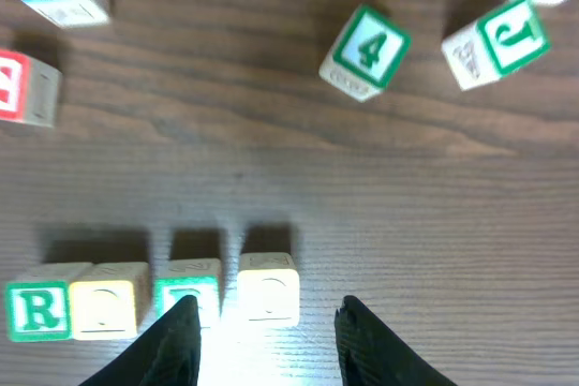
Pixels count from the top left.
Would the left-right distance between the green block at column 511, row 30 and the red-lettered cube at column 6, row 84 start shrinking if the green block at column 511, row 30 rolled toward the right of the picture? no
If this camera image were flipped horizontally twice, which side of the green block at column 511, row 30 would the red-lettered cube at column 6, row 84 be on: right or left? left
